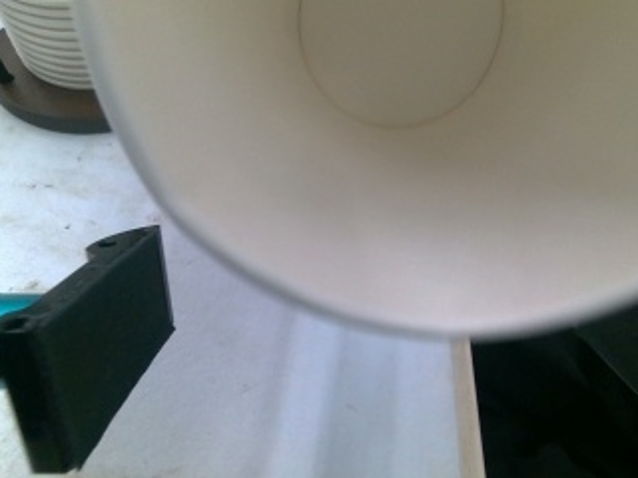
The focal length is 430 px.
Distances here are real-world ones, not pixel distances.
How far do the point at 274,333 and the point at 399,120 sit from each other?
0.380 feet

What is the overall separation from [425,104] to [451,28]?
1.8cm

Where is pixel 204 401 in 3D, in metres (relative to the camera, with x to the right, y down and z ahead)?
(-0.045, 0.064, 0.171)

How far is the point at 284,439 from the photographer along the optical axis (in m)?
0.168

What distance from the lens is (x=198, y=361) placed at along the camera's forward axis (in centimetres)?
17.9

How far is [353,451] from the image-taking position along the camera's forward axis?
168mm

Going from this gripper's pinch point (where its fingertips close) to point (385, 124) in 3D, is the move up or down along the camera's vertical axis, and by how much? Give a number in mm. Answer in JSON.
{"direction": "up", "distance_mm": 36}

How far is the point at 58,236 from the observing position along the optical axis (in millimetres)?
202

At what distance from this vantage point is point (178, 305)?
191 mm

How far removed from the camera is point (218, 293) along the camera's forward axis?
197 mm

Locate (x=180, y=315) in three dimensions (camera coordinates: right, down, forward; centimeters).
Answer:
(-6.0, 3.3, 18.9)

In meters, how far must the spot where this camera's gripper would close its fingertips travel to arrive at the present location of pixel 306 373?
0.087

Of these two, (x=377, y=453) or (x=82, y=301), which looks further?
(x=377, y=453)

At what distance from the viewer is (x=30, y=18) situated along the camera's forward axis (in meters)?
0.206

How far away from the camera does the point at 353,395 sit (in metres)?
0.180

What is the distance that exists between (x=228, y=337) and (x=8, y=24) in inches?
7.47

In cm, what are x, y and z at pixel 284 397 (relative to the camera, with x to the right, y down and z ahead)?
(-1.4, 6.4, 17.6)

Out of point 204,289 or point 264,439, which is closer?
point 264,439

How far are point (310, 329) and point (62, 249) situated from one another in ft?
0.384

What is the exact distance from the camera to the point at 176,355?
179mm

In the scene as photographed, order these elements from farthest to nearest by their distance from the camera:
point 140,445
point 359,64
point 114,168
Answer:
point 114,168 → point 140,445 → point 359,64

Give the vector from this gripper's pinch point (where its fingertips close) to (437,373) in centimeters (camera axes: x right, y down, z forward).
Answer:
(3.9, 5.2, 7.7)

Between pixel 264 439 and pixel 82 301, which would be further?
pixel 264 439

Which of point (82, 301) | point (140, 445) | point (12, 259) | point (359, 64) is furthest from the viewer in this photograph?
point (12, 259)

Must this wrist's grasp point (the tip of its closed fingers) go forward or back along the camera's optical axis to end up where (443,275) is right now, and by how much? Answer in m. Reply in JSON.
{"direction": "back", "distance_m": 0.064}

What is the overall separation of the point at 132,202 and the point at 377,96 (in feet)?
0.508
